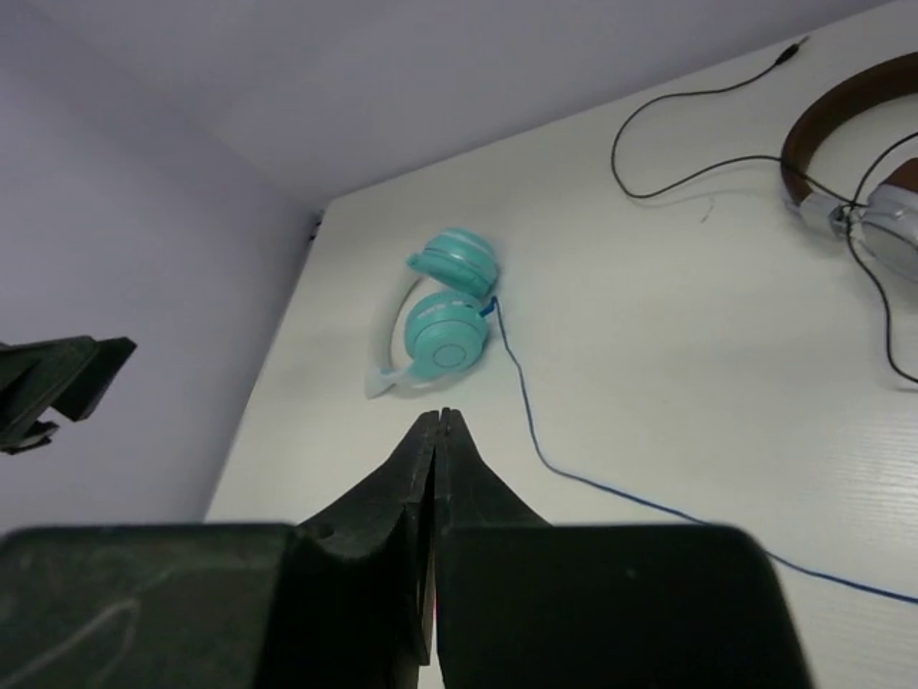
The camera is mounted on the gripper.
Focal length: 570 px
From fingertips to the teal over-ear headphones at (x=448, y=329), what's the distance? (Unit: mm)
401 mm
